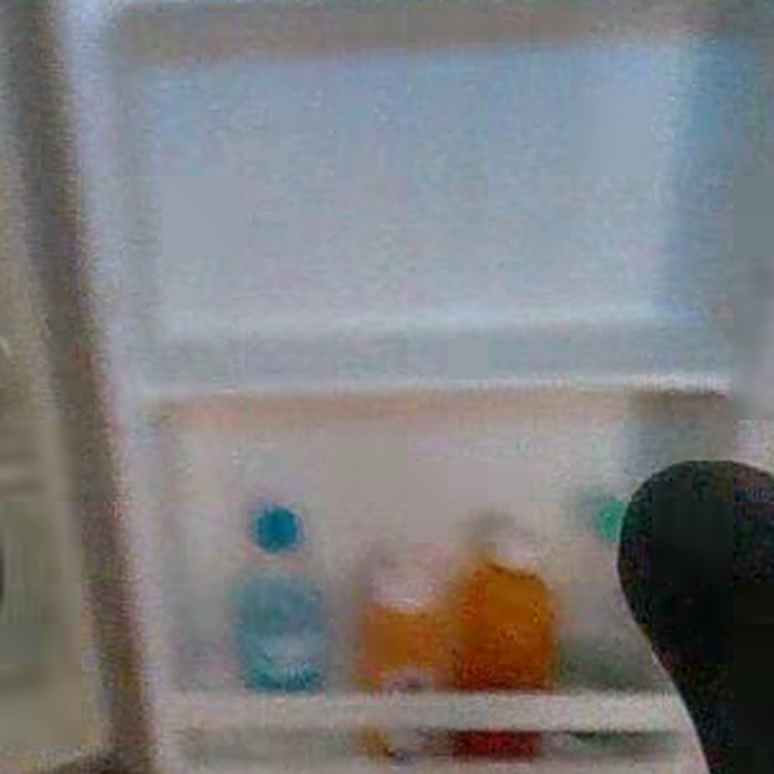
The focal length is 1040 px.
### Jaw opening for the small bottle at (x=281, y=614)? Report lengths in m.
0.06 metres.

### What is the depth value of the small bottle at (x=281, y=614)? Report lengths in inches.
26 inches.

